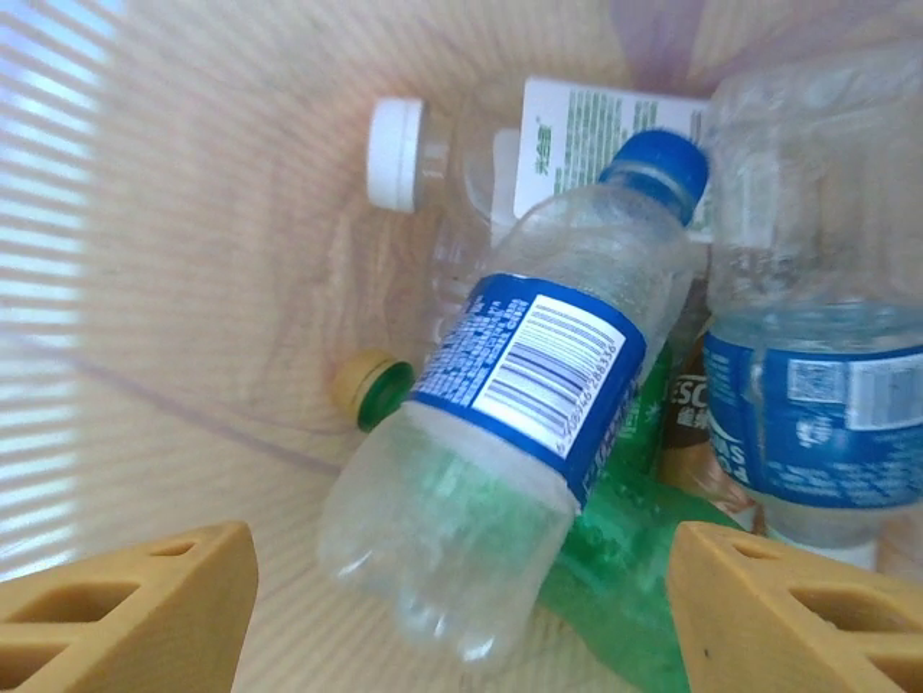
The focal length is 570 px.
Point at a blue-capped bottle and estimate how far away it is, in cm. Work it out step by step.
Location: (450, 513)
Edges: (446, 337), (618, 423)
Size in the image = √((618 − 446)² + (423 − 337)²) = 192 px
Actual size ≈ 4.8 cm
Depth = focal length × actual size ÷ size in the image = 570 × 4.8 ÷ 192 = 14.2 cm
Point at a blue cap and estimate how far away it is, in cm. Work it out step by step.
Location: (661, 150)
Edges: (621, 149), (703, 189)
Size in the image = √((703 − 621)² + (189 − 149)²) = 91 px
Actual size ≈ 2.8 cm
Depth = focal length × actual size ÷ size in the image = 570 × 2.8 ÷ 91 = 17.5 cm
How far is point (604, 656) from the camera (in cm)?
18.5
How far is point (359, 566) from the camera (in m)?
0.14
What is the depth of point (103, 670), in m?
0.06
